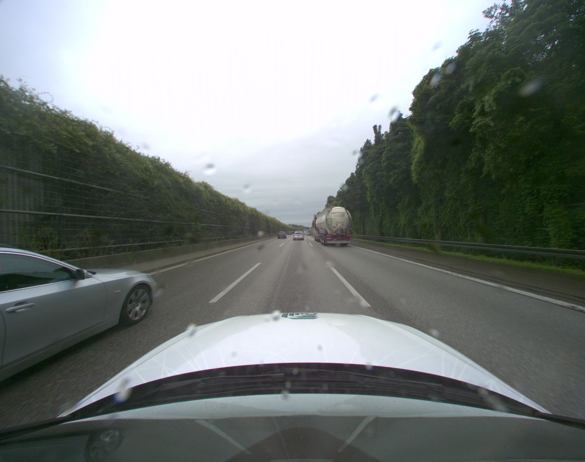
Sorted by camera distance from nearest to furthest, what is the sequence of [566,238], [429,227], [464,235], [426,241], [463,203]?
[566,238]
[463,203]
[464,235]
[426,241]
[429,227]

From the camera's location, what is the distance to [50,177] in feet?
19.6

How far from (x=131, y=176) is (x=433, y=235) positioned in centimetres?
2086

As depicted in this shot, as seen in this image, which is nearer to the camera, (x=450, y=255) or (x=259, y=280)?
(x=259, y=280)

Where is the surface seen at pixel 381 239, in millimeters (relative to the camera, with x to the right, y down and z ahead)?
(11074, 1234, 28476)

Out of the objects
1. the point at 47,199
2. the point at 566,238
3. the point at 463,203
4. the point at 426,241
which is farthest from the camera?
the point at 426,241

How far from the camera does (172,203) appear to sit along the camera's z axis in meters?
11.6

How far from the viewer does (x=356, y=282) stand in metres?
6.30

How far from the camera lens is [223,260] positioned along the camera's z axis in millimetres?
11345

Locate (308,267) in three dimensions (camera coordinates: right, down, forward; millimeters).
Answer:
(485, 1556, 9094)

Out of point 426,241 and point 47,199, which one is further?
point 426,241

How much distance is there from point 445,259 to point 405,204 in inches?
445

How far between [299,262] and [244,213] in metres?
17.2

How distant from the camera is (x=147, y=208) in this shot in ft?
31.5

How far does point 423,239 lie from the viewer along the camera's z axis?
65.7 ft

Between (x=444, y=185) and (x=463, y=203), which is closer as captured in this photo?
(x=463, y=203)

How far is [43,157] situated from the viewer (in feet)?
20.1

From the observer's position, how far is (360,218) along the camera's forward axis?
37.2m

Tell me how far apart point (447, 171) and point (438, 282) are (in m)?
11.1

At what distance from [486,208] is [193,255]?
17.0 m

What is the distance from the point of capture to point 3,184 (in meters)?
5.18

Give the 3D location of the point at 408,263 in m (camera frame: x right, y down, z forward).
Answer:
(5.05, 1.50, 9.88)

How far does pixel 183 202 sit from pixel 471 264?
557 inches
